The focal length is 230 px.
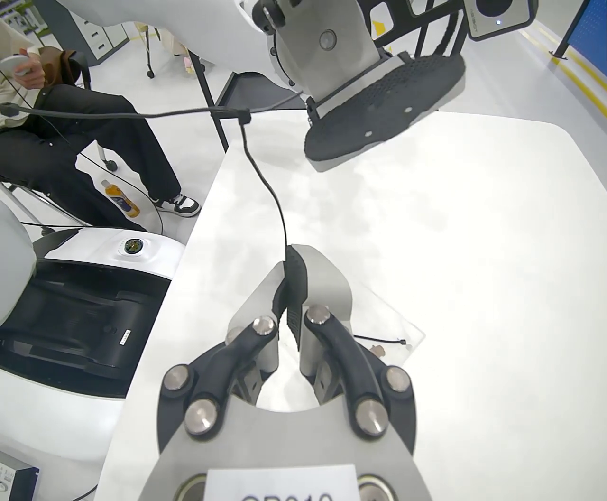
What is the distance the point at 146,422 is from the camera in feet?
0.690

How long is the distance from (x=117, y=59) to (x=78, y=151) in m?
2.843

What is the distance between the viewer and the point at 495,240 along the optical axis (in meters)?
0.251

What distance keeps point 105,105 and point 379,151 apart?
0.912 meters

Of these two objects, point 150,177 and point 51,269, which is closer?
point 51,269

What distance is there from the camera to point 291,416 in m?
0.060

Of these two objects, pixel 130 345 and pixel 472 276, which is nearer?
pixel 472 276

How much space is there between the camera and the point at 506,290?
0.223m

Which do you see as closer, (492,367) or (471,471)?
(471,471)

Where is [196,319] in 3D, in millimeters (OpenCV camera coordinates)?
(-106, 75, 255)

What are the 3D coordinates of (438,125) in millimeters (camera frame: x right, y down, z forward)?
(249, -216, 359)

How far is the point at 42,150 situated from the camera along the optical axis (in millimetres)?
615

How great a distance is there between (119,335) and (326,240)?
26.27 inches

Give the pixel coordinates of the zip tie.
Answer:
(284,232)

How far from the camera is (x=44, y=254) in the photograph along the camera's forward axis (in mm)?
597

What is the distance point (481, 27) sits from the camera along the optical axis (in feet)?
0.344

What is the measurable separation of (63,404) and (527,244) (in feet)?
2.844

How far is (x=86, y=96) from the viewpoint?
69.8cm
